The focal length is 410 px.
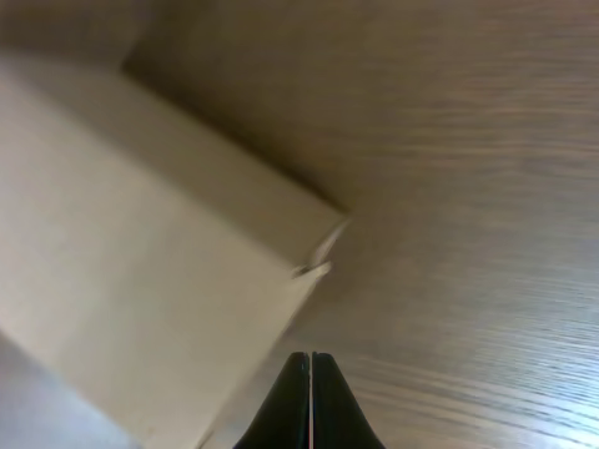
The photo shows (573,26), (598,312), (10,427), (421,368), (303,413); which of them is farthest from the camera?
(10,427)

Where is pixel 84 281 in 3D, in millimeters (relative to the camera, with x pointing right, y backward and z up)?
(-106, -202, -28)

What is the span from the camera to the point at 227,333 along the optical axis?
0.183m

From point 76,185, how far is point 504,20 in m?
0.230

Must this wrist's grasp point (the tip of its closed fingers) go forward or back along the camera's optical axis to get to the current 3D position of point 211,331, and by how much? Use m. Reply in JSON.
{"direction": "forward", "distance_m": 0.090}

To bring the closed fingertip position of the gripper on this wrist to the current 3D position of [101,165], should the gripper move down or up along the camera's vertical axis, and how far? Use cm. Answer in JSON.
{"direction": "up", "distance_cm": 6.1}

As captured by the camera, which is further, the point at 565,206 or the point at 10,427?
the point at 10,427

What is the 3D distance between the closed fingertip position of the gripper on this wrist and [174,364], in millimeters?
123

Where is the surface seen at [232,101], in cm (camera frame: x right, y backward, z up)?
(-4.4, -26.7, 8.1)

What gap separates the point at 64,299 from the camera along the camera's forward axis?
0.209 meters

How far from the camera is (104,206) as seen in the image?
18.9cm

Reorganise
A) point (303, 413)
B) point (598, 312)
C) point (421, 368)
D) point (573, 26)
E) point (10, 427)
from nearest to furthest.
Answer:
point (303, 413) < point (573, 26) < point (598, 312) < point (421, 368) < point (10, 427)

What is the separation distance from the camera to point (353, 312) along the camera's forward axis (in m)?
0.274

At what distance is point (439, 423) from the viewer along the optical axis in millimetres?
273

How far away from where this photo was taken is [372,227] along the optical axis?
0.840 feet

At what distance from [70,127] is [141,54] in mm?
120

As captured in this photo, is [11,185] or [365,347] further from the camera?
[365,347]

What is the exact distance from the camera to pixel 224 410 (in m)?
0.197

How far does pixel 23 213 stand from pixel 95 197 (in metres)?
0.048

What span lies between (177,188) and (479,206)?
0.549 ft

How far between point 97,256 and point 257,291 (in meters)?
0.083

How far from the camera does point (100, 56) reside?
292 mm

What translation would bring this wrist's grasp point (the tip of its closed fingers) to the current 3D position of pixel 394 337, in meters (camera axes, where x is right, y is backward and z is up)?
(0.061, -0.174, -0.041)

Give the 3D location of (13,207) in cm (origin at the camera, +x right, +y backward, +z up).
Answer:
(-14.4, -20.7, 0.8)

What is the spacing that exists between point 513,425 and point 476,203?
14.9 cm

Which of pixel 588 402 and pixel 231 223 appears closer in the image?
pixel 231 223

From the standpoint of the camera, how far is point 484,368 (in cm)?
25.4
